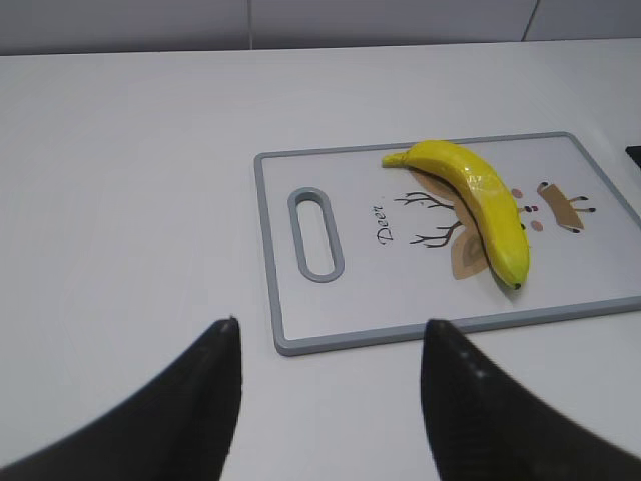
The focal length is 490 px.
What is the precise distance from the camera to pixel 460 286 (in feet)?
1.37

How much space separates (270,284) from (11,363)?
0.651ft

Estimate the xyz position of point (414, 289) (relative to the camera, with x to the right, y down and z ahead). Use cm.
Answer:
(7.7, 5.4, 41.4)

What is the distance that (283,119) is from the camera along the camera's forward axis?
56.9cm

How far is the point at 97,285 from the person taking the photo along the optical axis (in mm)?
412

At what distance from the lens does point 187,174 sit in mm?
503

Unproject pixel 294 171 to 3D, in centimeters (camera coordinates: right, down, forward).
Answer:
(-2.8, -5.5, 50.5)

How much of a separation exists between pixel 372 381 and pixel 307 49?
0.47m

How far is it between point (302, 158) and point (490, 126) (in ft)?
0.75

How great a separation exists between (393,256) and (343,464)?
0.582ft

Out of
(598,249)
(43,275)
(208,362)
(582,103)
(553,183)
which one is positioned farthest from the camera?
(582,103)

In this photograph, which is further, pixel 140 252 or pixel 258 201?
pixel 258 201

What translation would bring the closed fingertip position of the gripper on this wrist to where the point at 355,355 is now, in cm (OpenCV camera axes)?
(2.3, 6.8, 25.9)

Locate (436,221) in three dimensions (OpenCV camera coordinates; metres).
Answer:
(0.108, -0.003, 0.465)

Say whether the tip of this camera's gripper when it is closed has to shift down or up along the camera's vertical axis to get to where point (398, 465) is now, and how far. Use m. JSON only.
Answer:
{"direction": "down", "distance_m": 0.127}

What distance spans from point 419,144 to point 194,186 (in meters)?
0.23

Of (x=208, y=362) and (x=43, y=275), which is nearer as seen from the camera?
(x=208, y=362)

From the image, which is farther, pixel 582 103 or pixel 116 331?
pixel 582 103

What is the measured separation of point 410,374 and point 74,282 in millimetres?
283

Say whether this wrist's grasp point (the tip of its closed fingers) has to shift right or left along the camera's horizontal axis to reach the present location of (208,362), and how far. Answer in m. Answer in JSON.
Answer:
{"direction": "left", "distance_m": 0.024}

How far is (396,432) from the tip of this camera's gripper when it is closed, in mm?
254

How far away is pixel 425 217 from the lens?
468mm

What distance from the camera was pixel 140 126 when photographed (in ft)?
1.81

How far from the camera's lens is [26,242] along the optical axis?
0.44 metres

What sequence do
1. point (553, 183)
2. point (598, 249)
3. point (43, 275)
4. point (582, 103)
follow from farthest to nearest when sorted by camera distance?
point (582, 103), point (553, 183), point (598, 249), point (43, 275)

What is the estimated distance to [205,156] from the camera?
0.52 meters

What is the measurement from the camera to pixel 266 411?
1.146ft
